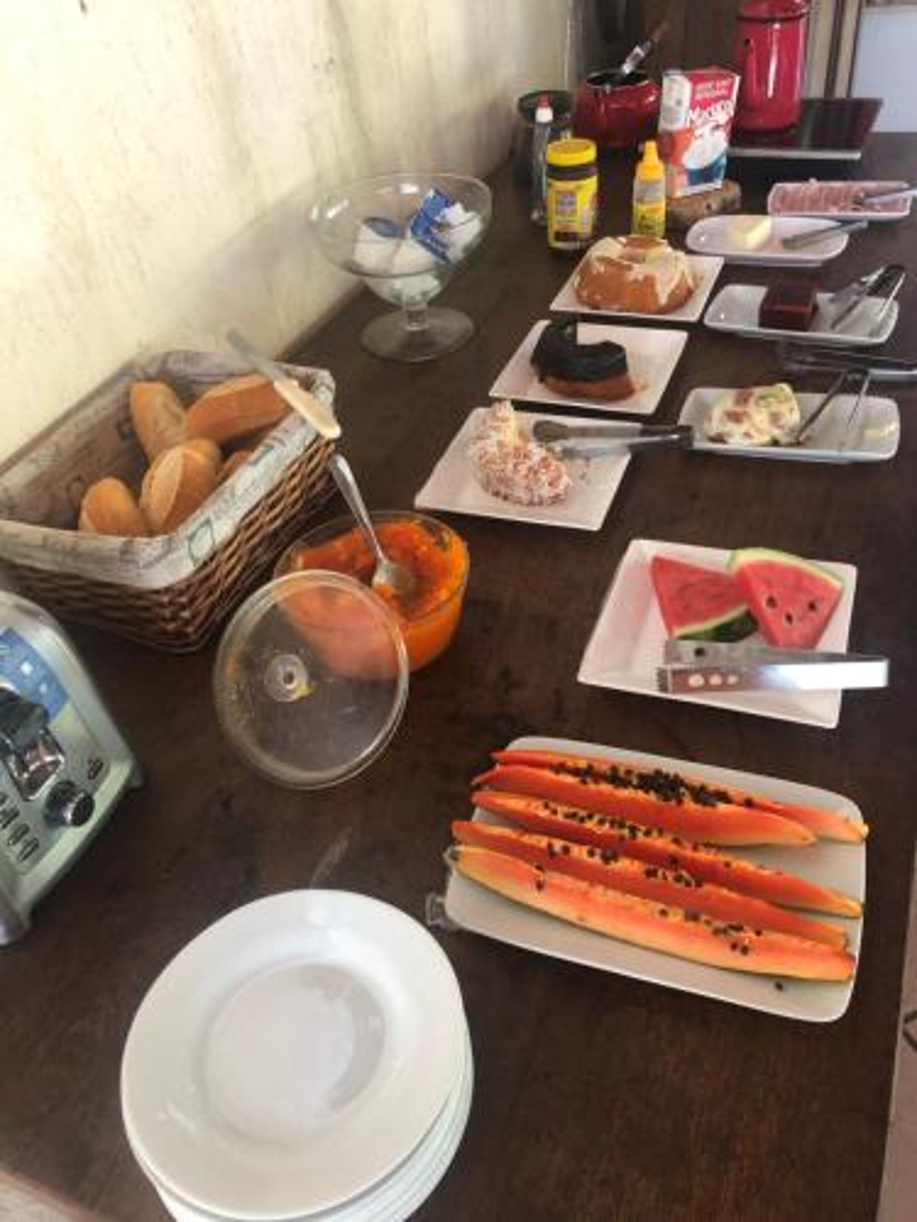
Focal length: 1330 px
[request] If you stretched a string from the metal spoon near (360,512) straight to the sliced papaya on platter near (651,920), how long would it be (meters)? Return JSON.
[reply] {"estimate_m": 0.428}
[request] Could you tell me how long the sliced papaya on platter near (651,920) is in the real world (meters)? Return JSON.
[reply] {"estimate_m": 0.295}
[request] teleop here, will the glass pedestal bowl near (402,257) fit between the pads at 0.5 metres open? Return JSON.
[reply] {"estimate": true}
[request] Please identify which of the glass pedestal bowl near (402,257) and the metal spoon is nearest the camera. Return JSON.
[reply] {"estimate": "metal spoon"}
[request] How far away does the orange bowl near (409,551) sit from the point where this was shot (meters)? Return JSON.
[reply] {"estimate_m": 1.192}
